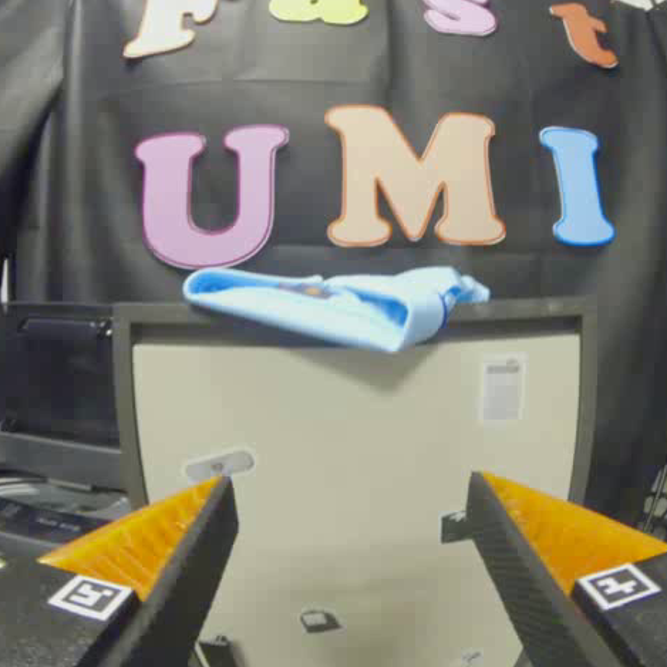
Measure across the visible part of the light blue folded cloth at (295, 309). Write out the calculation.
Physical span ≈ 16.8 cm
Endpoints: (207, 310), (454, 309)
Span in the image = √((454 − 207)² + (310 − 309)²) = 247 px
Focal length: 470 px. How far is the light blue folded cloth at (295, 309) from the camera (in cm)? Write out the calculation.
Depth = focal length × physical span ÷ span in the image = 470 × 16.8 ÷ 247 = 32.0 cm
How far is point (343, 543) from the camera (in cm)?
31.1
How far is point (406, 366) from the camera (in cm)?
32.3
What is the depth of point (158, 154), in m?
0.789
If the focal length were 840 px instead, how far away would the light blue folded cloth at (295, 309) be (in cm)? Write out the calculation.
Depth = focal length × physical span ÷ span in the image = 840 × 16.8 ÷ 247 = 57.1 cm
